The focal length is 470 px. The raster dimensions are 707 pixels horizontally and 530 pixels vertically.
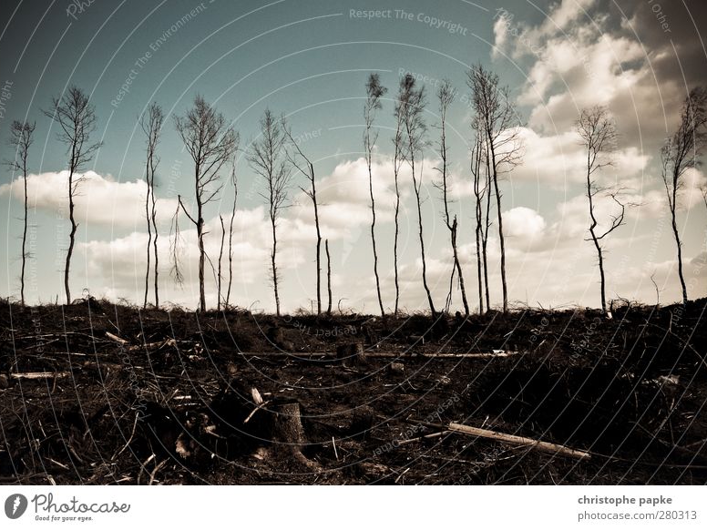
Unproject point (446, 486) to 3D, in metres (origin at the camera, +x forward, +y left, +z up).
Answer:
(6.42, -1.26, -3.00)

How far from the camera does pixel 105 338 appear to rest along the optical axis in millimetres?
12454

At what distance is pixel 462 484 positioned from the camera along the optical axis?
22.0 ft

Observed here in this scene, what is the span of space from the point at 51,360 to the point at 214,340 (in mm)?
3755

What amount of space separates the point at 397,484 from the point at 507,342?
7.01 m

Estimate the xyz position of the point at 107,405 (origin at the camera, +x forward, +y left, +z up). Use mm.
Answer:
(7613, 3953, -2269)

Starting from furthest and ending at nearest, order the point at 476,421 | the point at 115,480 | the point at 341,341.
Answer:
the point at 341,341
the point at 476,421
the point at 115,480

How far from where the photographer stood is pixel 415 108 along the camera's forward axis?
91.3ft

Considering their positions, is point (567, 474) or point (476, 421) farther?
point (476, 421)

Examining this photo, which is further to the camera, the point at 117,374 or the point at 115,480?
the point at 117,374

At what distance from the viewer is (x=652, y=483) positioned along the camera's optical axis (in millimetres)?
6817

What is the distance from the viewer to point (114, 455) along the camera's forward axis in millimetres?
6912

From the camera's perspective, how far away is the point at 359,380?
1059 cm

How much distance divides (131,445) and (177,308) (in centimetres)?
1486

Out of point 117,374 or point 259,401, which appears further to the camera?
point 117,374

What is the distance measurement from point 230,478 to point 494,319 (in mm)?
10307

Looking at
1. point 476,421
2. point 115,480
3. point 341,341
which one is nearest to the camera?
point 115,480

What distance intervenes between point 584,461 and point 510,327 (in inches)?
272

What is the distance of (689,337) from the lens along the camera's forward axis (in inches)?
398

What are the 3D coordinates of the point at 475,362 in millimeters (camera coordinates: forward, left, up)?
(11313, -2896, -2337)

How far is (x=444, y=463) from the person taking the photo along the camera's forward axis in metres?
7.02

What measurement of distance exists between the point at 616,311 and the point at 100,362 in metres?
14.4

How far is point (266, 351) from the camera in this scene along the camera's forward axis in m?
12.7
